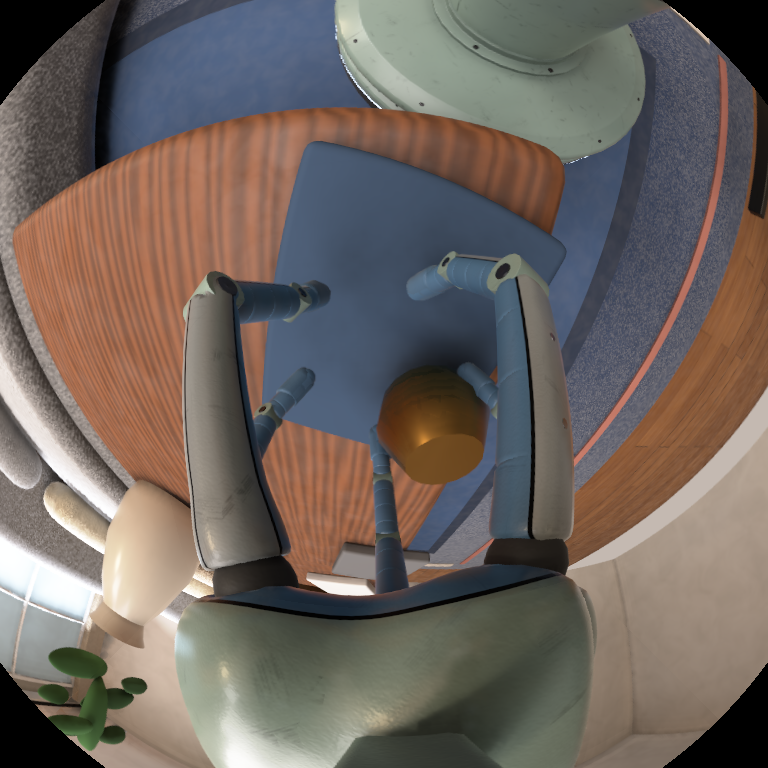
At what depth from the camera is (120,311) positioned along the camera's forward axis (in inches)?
8.63

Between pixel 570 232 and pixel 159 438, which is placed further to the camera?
pixel 570 232

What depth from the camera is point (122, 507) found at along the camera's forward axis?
442 millimetres

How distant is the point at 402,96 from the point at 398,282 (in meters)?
0.263

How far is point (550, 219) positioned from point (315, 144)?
16.3cm

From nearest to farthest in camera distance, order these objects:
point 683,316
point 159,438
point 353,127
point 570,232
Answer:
point 353,127 < point 159,438 < point 570,232 < point 683,316

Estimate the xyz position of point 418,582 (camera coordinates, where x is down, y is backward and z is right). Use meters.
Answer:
(2.201, -2.627, 0.383)

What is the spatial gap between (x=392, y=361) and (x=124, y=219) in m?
0.289

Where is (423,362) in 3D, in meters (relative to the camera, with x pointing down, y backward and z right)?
(-0.016, -0.211, 0.029)

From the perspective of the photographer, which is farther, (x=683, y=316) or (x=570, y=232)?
(x=683, y=316)

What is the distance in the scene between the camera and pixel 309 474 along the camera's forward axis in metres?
0.376

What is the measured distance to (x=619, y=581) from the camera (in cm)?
237.8

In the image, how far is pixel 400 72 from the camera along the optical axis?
18.0 centimetres

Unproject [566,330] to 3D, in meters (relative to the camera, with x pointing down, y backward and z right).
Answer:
(-0.140, -0.632, 0.476)

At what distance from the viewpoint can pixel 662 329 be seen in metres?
0.576

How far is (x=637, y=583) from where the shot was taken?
2.047 meters

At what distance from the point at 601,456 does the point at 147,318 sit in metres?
1.496

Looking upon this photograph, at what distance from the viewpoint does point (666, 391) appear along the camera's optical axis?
74.7cm

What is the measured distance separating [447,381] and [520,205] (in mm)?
132

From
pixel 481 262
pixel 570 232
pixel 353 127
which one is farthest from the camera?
pixel 570 232

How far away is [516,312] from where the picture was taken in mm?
60

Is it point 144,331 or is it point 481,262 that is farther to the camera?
point 144,331

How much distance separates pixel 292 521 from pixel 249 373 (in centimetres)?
37.9
